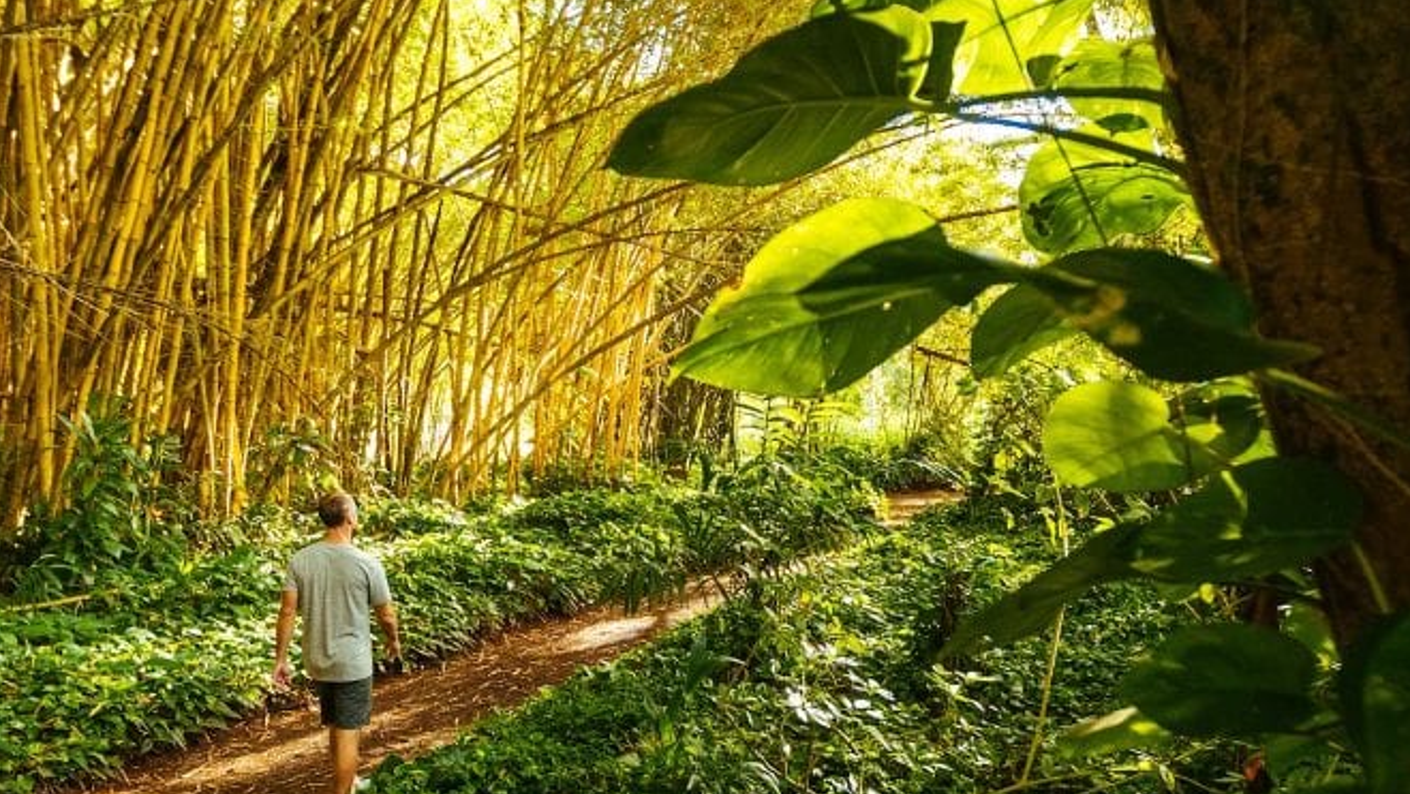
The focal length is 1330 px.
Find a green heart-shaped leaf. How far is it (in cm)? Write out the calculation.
Location: (779, 103)
Edges: (615, 168), (929, 48)
Span in the image = sqrt((929 - 615)^2 + (168 - 48)^2) = 336 px
Real span ≈ 34.9 cm
Depth = focal length * real span / span in the image = 1330 * 34.9 / 336 = 138.1 cm
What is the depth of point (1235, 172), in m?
1.233
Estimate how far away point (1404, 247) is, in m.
1.193
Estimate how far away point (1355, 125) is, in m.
1.190
